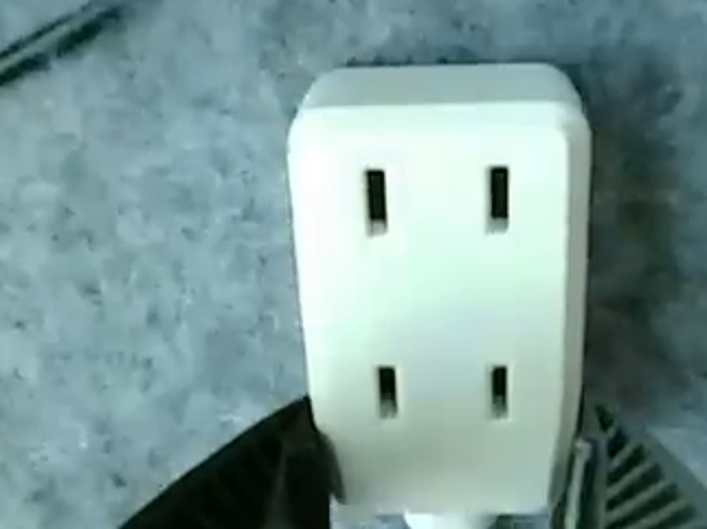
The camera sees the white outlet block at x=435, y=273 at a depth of 10.3 cm.
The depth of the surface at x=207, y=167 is 11.9 cm.
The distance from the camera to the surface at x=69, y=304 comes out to 12.8 cm.
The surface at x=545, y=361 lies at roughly 10.6 cm from the camera.
